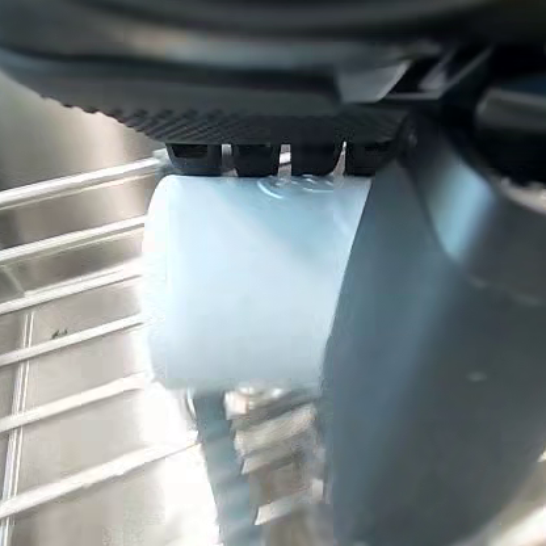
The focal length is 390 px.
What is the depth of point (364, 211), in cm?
7.5
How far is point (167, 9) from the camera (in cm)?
4.3
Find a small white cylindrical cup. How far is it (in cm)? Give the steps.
Location: (247, 253)
Edge pixels: (254, 385), (256, 180)
Apparent size = √((256 − 254)² + (385 − 180)²) = 205 px
Actual size ≈ 4.9 cm
Depth = focal length × actual size ÷ apparent size = 390 × 4.9 ÷ 205 = 9.3 cm
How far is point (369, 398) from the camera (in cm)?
6.6
